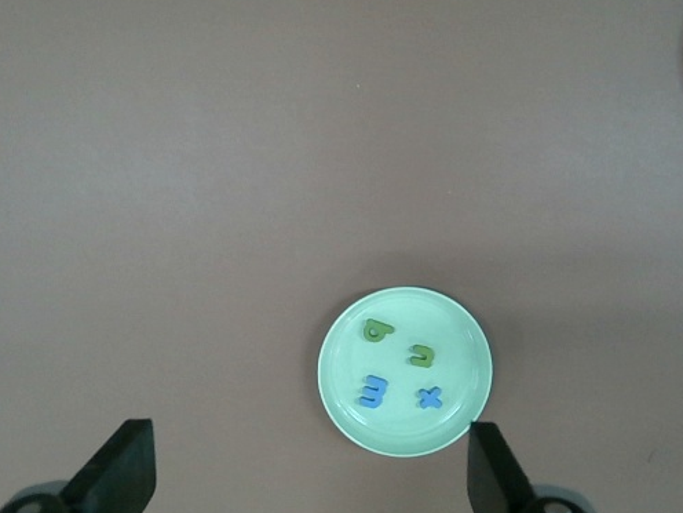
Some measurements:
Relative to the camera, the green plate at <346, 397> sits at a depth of 63.3 cm.
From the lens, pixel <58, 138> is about 60.7 cm away.
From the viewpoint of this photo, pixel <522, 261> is 62.8 cm away.
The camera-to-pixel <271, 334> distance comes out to 63.2 cm.
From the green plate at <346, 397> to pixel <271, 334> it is 11.6 cm.
